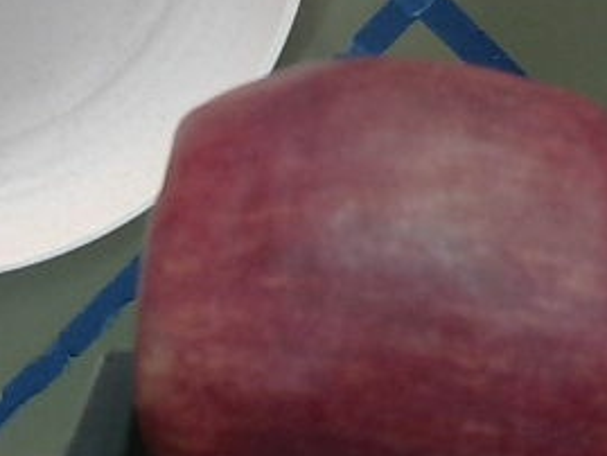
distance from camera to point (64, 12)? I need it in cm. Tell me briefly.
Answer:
Seen from the camera, point (64, 12) lies at a depth of 26.8cm.
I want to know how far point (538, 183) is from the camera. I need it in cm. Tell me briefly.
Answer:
Relative to the camera, point (538, 183) sits at a depth of 12.6cm.
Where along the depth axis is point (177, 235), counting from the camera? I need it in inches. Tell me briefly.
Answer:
In camera coordinates, point (177, 235) has a depth of 5.3in.
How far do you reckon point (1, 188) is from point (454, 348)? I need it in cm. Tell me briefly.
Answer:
Point (1, 188) and point (454, 348) are 18.6cm apart.
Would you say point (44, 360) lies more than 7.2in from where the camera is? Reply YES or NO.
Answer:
YES
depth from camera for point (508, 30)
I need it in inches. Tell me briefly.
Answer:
Relative to the camera, point (508, 30) sits at a depth of 11.5in.
